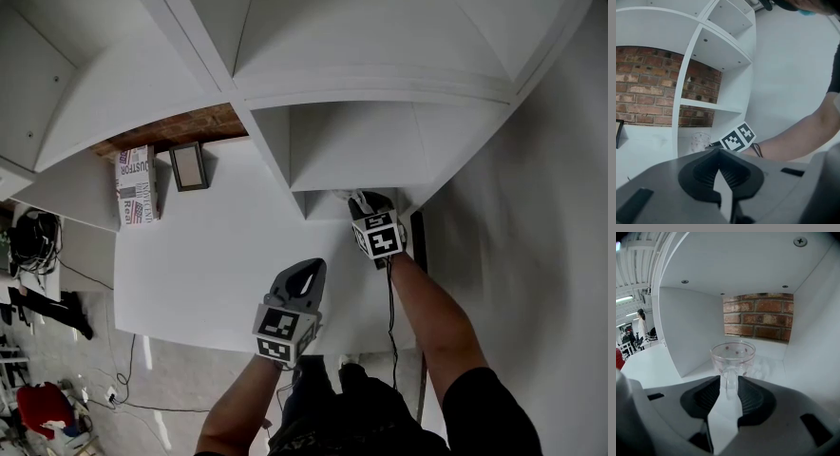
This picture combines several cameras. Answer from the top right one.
Ranking the spot at column 693, row 69 and the cup seen at column 700, row 142 by depth, the farther comes out as the spot at column 693, row 69.
Measured from the camera, the spot at column 747, row 131 is 20.6 centimeters away.
In the comparison between the spot at column 733, row 137 and the spot at column 672, row 105, the closer to the camera is the spot at column 733, row 137.
The z-distance from the camera to the spot at column 695, row 110 is 48.2 centimeters.
As far as I can tell, the spot at column 727, row 74 is 42.9 centimeters from the camera.
The camera sees the spot at column 748, row 57 at a depth of 28.5 centimeters.
In the real scene, the cup seen at column 700, row 142 and the spot at column 747, row 131 are separated by 19.6 centimeters, point to point.
